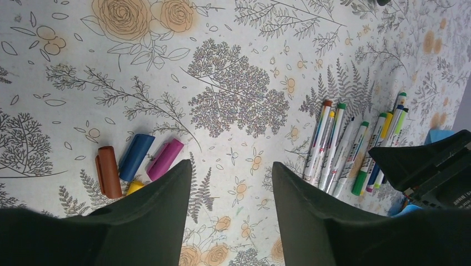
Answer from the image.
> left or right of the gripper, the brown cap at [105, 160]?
left
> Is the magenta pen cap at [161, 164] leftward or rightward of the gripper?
left
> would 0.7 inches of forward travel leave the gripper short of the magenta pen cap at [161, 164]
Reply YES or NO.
YES
